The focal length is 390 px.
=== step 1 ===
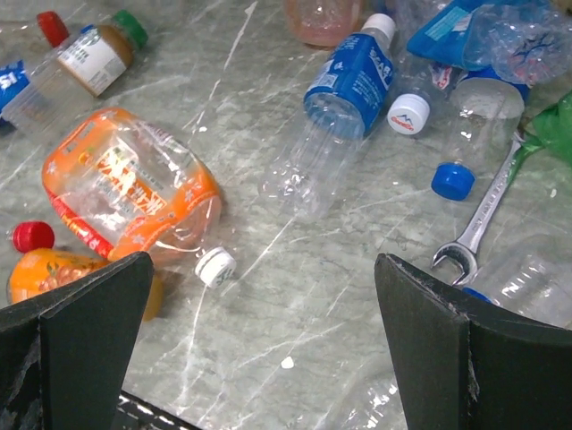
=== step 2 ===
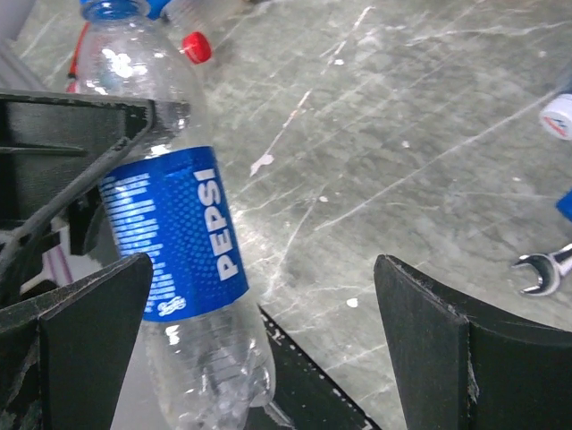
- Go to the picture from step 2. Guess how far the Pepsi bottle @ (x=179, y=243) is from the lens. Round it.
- roughly 18 centimetres
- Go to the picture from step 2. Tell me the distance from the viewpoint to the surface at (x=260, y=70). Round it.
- roughly 44 centimetres
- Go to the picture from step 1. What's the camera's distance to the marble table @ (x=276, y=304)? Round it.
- roughly 33 centimetres
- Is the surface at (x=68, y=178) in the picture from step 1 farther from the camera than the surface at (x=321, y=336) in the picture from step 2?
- no
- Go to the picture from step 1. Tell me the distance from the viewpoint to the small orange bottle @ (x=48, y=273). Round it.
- roughly 31 centimetres
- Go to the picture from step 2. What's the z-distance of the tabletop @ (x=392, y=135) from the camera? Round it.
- roughly 37 centimetres
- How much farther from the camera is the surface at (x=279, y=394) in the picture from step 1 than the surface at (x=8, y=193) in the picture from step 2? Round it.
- 14 centimetres
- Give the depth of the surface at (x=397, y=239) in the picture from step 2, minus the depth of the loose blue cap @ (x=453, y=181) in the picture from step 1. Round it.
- 6 centimetres
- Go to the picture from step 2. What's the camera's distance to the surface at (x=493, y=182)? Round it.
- roughly 34 centimetres
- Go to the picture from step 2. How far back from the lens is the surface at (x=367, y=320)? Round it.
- roughly 37 centimetres
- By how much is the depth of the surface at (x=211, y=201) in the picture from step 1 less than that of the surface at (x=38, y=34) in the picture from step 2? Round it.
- 27 centimetres
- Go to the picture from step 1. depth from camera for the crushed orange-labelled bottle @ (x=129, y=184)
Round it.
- roughly 34 centimetres
